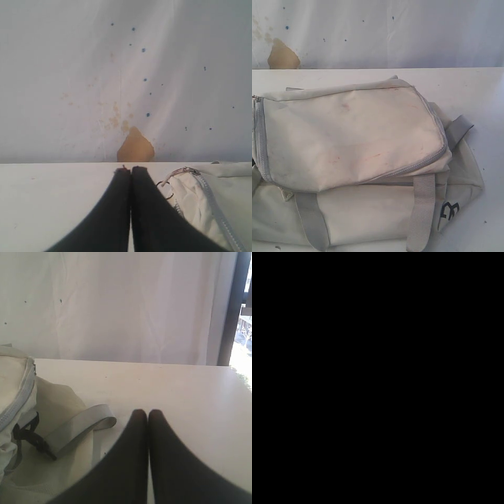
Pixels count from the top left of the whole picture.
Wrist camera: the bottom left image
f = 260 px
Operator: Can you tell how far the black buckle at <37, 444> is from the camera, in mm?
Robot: 384mm
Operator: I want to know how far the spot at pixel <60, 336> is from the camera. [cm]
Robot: 76.9cm
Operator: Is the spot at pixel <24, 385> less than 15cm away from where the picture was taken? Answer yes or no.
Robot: no
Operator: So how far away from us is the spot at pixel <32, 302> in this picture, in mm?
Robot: 719mm
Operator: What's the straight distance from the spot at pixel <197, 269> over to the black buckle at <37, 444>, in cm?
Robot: 58.7cm
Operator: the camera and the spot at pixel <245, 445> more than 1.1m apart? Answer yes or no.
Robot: no
